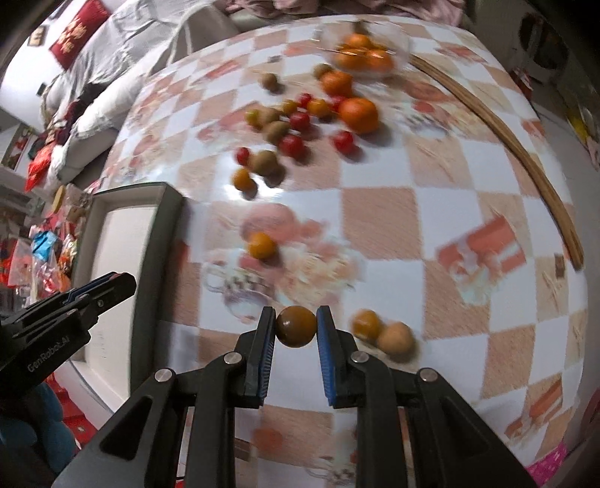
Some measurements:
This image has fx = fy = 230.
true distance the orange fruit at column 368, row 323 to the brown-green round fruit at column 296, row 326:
6.7 cm
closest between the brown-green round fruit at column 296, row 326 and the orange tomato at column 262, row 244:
the brown-green round fruit
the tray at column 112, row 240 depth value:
26.2 cm
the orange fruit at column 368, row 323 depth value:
14.7 cm
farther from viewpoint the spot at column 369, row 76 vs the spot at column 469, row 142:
the spot at column 369, row 76
